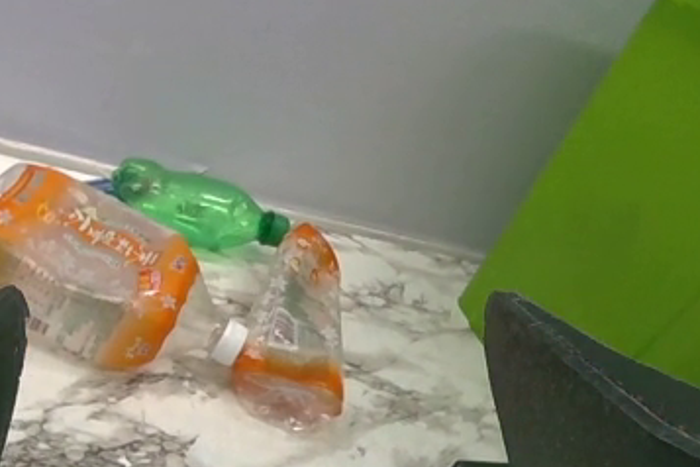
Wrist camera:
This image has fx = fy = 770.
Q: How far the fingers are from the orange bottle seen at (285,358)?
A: 416 millimeters
